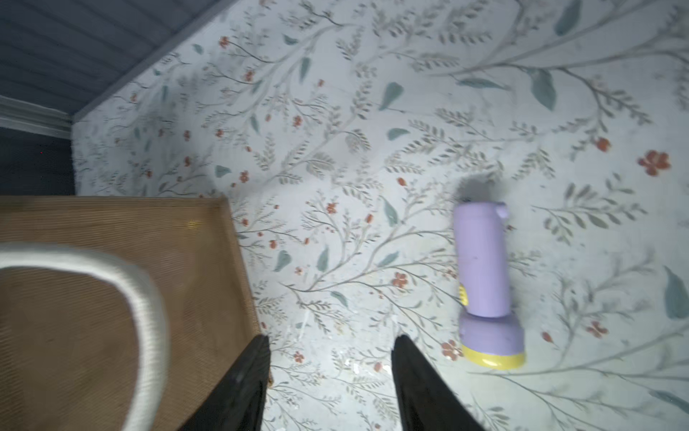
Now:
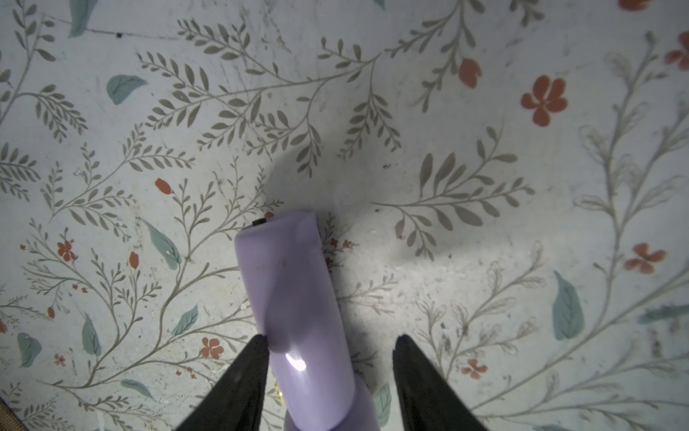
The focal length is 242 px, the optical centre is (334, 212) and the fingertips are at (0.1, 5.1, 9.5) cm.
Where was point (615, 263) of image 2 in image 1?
out of view
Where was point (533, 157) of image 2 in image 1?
[646, 193]
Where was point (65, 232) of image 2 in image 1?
[335, 198]
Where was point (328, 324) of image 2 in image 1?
[501, 259]
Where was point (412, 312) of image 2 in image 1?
[550, 278]
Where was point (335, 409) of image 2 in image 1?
[498, 307]
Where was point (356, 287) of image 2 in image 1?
[510, 255]
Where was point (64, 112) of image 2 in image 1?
[360, 141]
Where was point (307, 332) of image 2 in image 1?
[491, 257]
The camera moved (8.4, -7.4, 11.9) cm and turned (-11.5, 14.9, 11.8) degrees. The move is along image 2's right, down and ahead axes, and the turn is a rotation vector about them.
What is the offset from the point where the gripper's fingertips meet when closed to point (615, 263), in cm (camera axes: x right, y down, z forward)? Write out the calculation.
Match in image 1: out of view, so can't triangulate
Estimated depth ≈ 10.7 cm
Right of the camera ≈ 12.5 cm
Down from the camera ≈ 2.1 cm
Offset = (right, down, depth) - fingertips = (12.5, 2.1, 10.7) - (0.1, 5.1, 9.5) = (12.4, -3.0, 1.2) cm
Between the fingers? no
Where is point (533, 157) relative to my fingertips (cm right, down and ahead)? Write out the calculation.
Match in image 1: (646, 193)
Lens distortion: small
Corrected for the turn = (646, 193) rotated by (11.5, -14.9, -11.8) degrees = (517, 106)
Parallax in y = 106 - 157 = -51 px
Pixels from centre = 106 - 212 = -106 px
Depth = (focal length · move down - pixels from centre · move ahead) / parallax = (242 · (-7.4) - (-106) · 11.9) / (-51) = (-1790.8 - (-1261.4)) / (-51) = -529.4 / (-51) = 10.4 cm
Right of the camera ≈ 8.6 cm
Down from the camera ≈ -2.2 cm
Offset = (right, down, depth) - fingertips = (8.6, -2.2, 10.4) - (0.1, 5.1, 9.5) = (8.5, -7.3, 0.9) cm
Between the fingers? no
